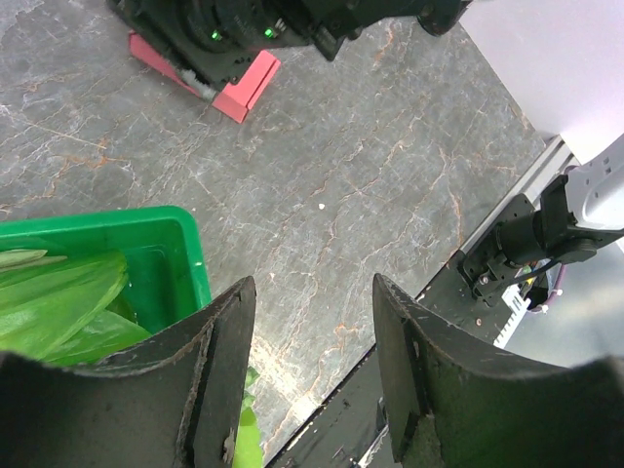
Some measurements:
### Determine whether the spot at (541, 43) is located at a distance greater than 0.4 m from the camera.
Yes.

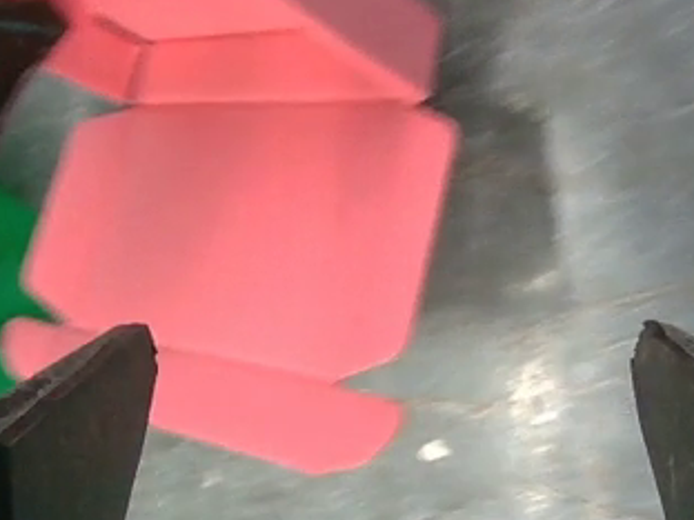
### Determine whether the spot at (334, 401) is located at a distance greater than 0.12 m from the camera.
Yes.

